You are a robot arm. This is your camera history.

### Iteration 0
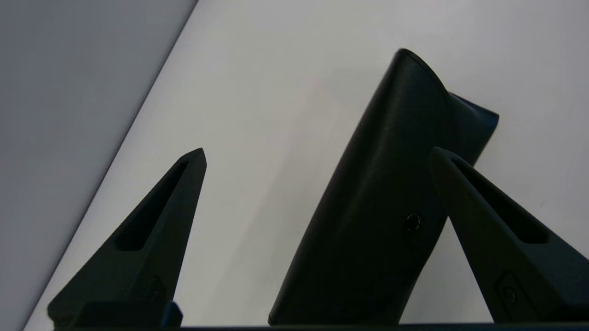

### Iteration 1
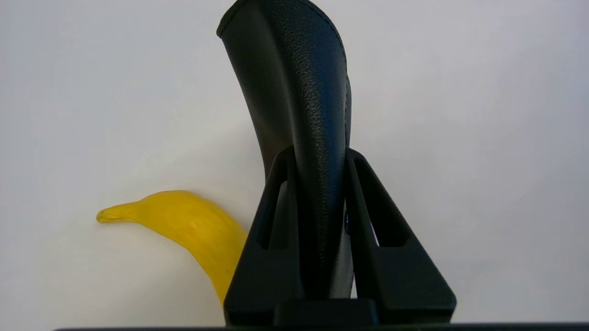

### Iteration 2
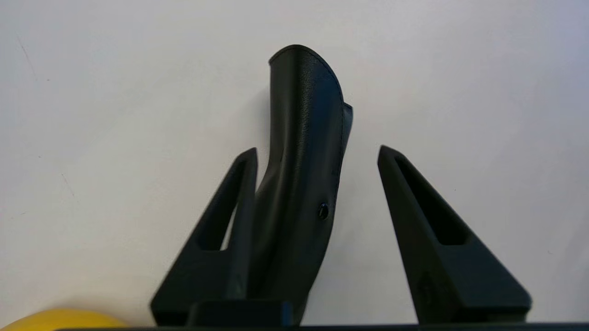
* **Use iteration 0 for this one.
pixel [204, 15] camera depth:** 25 cm
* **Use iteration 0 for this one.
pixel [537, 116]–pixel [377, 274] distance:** 14 cm
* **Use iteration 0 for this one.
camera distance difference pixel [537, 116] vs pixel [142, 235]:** 10 cm
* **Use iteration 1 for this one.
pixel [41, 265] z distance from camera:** 21 cm
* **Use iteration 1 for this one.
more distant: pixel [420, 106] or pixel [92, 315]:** Pixel [420, 106]
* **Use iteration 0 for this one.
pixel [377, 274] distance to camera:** 16 cm
